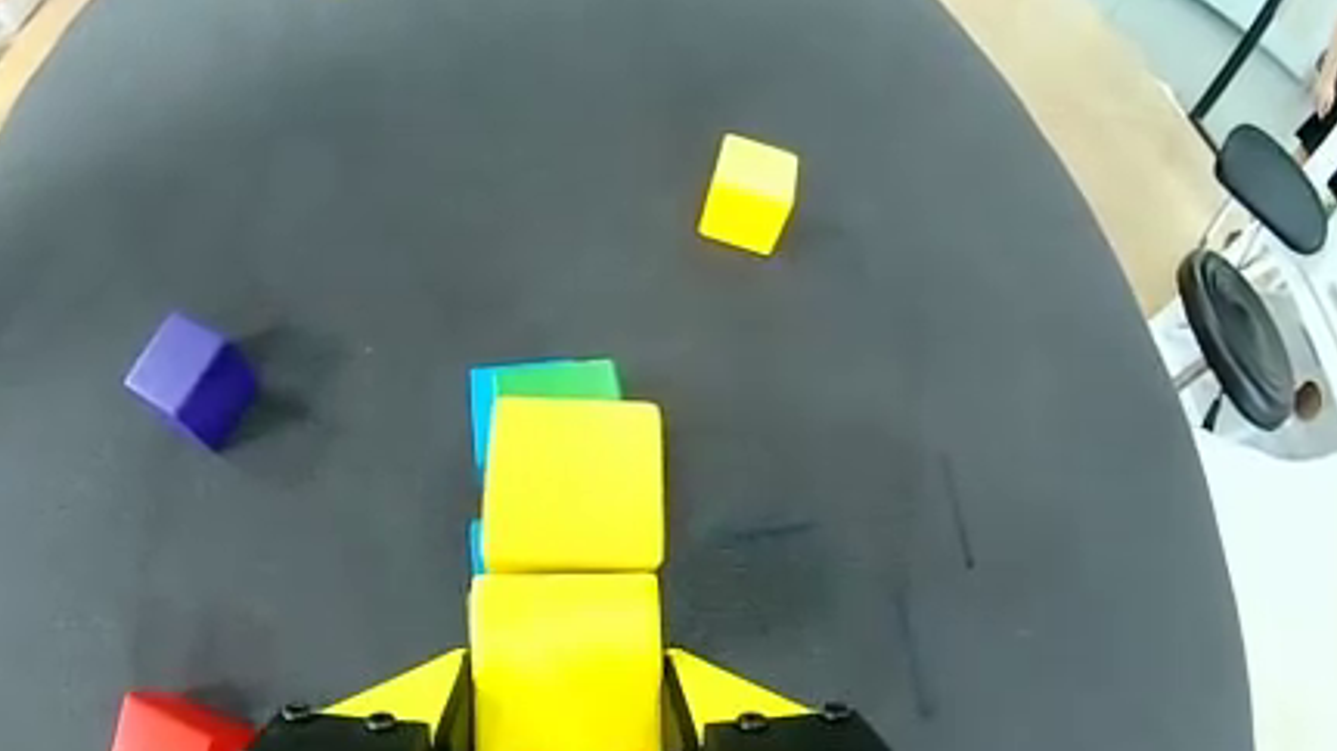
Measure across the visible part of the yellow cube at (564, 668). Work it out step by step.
Real size ≈ 2.8 cm
Opposite edges: (469, 668), (662, 668)
Apparent size = 662 - 469 = 193 px
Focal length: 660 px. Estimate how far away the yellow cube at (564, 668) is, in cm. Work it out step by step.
Distance from the camera = focal length * real size / apparent size = 660 * 2.8 / 193 = 9.6 cm
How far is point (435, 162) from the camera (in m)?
0.26
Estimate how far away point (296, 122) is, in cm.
26.5
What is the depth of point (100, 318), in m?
0.22
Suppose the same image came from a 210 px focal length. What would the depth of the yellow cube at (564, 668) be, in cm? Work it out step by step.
Distance from the camera = focal length * real size / apparent size = 210 * 2.8 / 193 = 3.0 cm
